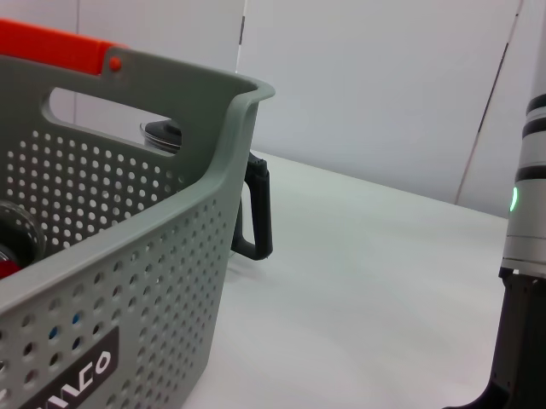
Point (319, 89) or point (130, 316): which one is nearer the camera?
point (130, 316)
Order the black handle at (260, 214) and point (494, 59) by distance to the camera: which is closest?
It's the black handle at (260, 214).
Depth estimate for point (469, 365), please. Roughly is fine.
About 416 mm.
